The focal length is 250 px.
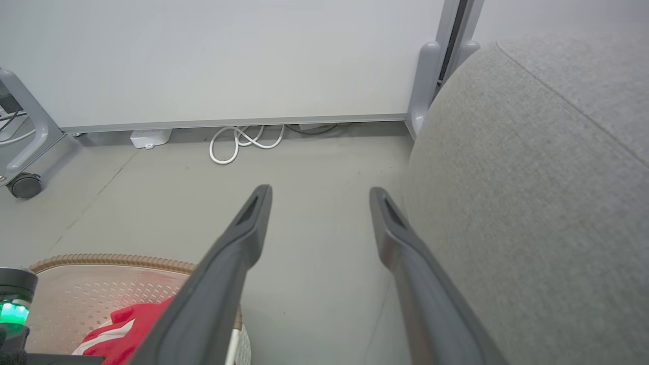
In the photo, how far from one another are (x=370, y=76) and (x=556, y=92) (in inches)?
16.79

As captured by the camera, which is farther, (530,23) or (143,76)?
(143,76)

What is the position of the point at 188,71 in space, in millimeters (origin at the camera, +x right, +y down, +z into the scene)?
(-292, -238, 530)

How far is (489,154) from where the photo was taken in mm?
177

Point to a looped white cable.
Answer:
(244,142)

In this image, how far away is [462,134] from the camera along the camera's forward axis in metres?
0.212

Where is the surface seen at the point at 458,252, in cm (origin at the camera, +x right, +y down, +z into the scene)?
(10.9, 5.8, 19.8)

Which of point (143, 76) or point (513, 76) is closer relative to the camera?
point (513, 76)

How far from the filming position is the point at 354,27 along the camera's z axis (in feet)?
1.537

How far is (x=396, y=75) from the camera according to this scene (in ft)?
1.758

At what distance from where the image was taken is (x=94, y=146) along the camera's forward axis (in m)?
0.696

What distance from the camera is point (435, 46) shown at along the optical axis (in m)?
0.487

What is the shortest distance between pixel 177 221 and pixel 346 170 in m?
0.378

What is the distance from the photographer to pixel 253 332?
0.358 m

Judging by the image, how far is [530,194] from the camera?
139 millimetres

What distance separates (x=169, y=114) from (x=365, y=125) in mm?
514

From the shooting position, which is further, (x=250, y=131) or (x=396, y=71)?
(x=250, y=131)

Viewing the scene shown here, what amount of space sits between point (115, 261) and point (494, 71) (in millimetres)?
427

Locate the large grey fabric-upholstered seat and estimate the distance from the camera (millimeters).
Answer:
[532,177], 140 millimeters
